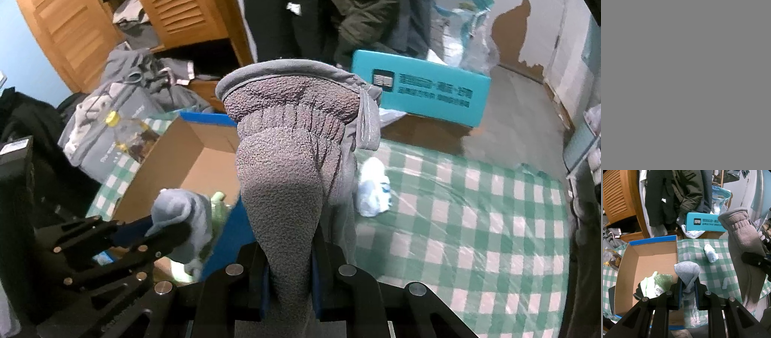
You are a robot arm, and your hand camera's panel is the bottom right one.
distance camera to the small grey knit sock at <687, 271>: 0.106 meters
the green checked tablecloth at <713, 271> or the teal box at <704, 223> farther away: The teal box
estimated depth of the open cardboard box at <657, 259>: 0.361 meters
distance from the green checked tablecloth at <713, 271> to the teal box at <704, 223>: 0.357 meters
